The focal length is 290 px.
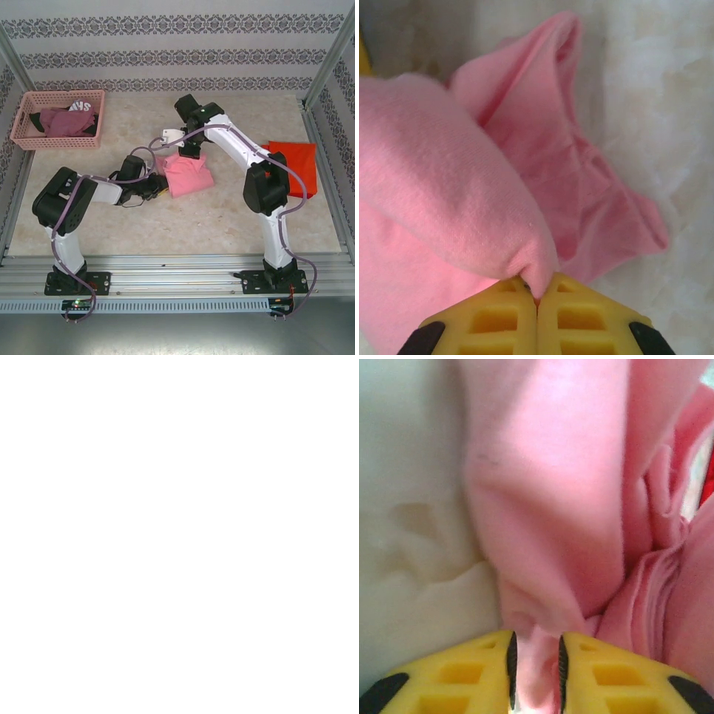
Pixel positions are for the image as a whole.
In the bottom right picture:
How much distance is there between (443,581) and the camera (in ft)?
0.24

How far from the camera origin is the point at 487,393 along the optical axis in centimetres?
6.8

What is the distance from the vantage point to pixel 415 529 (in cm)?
6.5

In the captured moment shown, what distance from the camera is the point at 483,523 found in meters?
0.08

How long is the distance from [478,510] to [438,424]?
23mm

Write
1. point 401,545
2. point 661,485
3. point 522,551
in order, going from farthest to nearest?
1. point 661,485
2. point 522,551
3. point 401,545

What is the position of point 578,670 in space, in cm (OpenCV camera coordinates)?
(1.0, 3.1, 6.7)

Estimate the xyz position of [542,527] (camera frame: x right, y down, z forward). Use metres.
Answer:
(0.002, -0.003, 0.084)

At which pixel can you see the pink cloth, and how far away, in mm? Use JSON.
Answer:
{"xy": [562, 507], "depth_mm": 83}

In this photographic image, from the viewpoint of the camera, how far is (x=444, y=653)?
0.07 metres

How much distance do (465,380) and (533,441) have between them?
0.02m

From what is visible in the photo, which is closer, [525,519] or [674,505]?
[525,519]

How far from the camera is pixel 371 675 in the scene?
0.06 m

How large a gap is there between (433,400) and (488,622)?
64 millimetres

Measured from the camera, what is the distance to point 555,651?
0.11m

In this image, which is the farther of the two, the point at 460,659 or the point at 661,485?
the point at 661,485

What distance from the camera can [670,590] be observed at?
0.374 feet
